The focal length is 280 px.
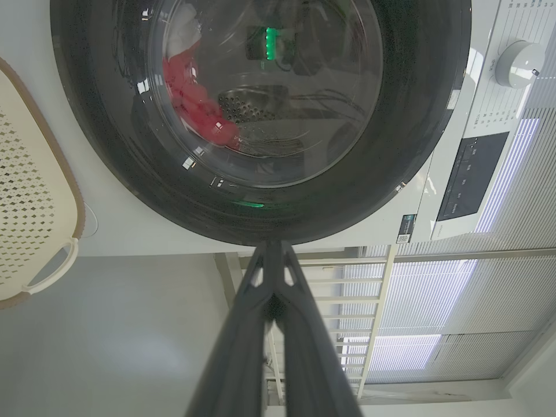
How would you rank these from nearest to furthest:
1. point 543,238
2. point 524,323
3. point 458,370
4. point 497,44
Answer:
point 497,44 → point 543,238 → point 524,323 → point 458,370

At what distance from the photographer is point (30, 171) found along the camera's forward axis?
17.25 inches

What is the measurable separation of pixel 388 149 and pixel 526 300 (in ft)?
7.963

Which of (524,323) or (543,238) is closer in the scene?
(543,238)

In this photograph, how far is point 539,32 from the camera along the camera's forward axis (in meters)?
0.359

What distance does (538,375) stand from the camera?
2.313m

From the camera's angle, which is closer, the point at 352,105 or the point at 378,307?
the point at 352,105

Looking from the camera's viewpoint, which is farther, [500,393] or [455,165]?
[500,393]

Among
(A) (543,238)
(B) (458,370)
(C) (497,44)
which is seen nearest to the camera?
(C) (497,44)

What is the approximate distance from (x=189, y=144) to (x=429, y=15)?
14.14 inches

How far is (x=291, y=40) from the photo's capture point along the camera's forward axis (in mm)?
415

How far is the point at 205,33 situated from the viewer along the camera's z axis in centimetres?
43.9

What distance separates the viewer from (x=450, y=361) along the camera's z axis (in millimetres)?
2494

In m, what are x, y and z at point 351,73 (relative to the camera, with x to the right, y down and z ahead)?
(0.102, -0.186, 0.396)

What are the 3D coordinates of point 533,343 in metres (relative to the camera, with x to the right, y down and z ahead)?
(2.215, 1.168, 2.314)

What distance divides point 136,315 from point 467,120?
966mm

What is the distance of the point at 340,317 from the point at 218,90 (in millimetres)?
1964

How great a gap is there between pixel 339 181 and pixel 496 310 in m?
2.388

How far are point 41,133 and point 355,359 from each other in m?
2.721

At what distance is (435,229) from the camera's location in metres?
0.537

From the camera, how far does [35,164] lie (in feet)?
1.427

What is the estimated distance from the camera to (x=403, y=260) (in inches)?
70.15

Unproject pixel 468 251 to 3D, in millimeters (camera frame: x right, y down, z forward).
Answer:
(1191, 268, 1746)
